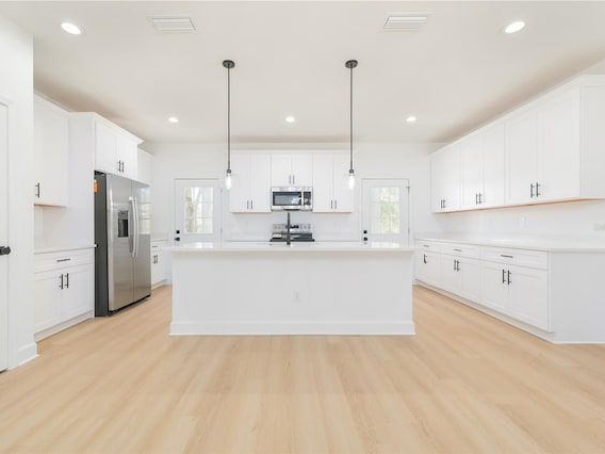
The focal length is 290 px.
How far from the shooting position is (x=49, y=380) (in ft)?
6.83

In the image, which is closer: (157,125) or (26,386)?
(26,386)

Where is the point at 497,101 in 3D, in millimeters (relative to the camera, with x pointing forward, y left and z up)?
(4022, -2622, 1686)

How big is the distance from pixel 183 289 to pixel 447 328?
2953 mm

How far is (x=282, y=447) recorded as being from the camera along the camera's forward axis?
4.97ft

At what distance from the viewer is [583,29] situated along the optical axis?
2.61m

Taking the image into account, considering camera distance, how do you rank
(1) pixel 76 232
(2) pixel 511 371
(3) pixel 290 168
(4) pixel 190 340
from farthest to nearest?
1. (3) pixel 290 168
2. (1) pixel 76 232
3. (4) pixel 190 340
4. (2) pixel 511 371

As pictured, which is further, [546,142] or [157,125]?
[157,125]

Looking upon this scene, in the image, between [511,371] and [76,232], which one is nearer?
[511,371]

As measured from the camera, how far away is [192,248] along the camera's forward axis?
9.76ft

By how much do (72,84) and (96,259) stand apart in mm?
2104

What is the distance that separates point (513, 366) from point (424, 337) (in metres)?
0.77

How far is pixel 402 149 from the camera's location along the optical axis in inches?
233

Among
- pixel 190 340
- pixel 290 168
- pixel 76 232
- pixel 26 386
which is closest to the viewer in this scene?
pixel 26 386

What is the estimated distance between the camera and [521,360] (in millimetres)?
2548

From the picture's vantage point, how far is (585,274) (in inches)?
116

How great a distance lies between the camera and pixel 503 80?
135 inches

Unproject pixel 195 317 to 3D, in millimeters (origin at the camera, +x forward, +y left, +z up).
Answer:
(3078, 1161, -971)

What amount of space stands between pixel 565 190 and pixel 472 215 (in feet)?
6.71

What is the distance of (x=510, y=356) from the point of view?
2629mm

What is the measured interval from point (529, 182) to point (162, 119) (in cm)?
510

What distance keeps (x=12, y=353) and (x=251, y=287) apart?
2024 millimetres

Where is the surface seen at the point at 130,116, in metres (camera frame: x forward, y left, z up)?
(4.27, 2.60, 1.66)
